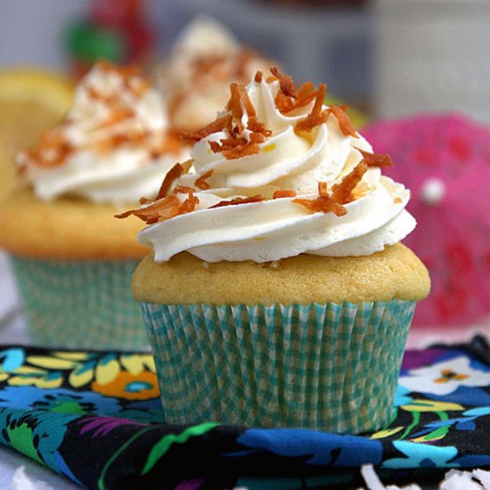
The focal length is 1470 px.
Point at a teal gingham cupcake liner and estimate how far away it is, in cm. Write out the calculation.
Position in the image: (281, 362)
Edges: (155, 362), (398, 364)
Size in pixels = √((398 − 155)² + (364 − 362)²) = 243 px
True size ≈ 5.7 cm
Depth = focal length × true size ÷ size in pixels = 1470 × 5.7 ÷ 243 = 34.5 cm
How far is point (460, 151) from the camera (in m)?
0.521
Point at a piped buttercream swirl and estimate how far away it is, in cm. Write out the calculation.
Position in the image: (273, 175)
Edges: (134, 213), (399, 183)
Size in pixels = √((399 − 134)² + (213 − 183)²) = 267 px
True size ≈ 6.4 cm
Depth = focal length × true size ÷ size in pixels = 1470 × 6.4 ÷ 267 = 35.2 cm
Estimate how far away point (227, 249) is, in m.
0.344
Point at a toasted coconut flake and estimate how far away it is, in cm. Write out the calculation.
Position in the image: (164, 208)
Edges: (115, 216), (198, 200)
Size in pixels = √((198 − 115)² + (216 − 200)²) = 85 px
True size ≈ 2.0 cm
Depth = focal length × true size ÷ size in pixels = 1470 × 2.0 ÷ 85 = 34.6 cm
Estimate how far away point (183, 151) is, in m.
0.520
